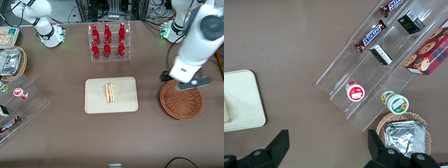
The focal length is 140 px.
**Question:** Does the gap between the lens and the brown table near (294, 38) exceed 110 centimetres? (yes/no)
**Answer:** no

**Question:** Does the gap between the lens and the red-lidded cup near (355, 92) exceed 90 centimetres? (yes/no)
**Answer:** no

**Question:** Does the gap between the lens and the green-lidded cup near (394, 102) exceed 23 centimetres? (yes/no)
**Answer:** yes

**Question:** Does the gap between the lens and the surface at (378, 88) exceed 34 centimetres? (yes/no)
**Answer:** yes

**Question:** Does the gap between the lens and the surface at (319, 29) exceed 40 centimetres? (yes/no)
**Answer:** yes

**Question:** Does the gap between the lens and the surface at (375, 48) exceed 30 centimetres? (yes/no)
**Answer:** yes

